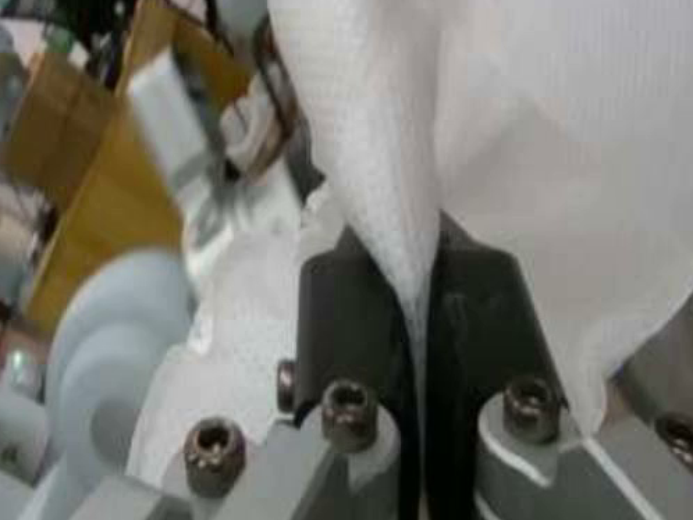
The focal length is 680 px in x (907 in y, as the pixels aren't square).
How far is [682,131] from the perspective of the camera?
15.1 cm

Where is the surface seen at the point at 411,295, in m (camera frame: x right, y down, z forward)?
(0.010, 0.004, 0.109)

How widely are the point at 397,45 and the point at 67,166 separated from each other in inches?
50.22

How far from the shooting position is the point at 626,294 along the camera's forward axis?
15.2 centimetres

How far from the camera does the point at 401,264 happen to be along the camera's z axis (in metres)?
0.110

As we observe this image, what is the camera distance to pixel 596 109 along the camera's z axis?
14.6 cm

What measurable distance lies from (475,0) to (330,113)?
43 millimetres

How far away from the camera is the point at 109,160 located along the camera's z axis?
4.082 ft

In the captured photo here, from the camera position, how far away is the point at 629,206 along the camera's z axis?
151mm

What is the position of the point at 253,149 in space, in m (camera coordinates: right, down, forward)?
(-0.169, -0.151, 1.222)

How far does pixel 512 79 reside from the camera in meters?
0.143

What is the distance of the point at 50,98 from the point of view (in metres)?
1.191

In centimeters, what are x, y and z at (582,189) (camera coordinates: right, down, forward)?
(5.1, -1.2, 14.8)

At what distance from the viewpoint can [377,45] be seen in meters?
0.116

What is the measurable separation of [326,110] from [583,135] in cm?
6.1

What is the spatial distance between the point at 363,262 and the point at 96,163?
1.229 m
